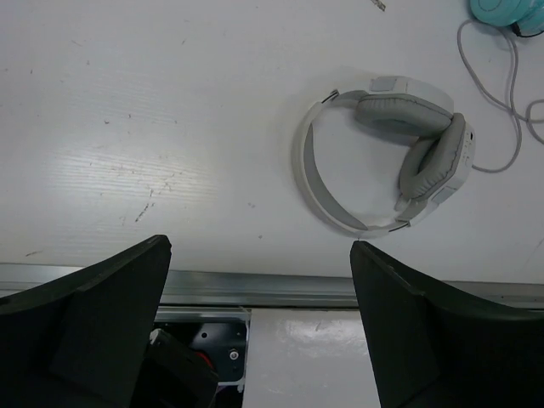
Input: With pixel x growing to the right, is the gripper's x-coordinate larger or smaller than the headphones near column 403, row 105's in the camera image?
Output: smaller
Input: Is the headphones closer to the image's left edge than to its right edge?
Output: no
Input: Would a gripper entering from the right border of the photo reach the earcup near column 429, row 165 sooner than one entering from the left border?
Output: yes
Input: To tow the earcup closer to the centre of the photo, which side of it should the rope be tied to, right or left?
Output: left
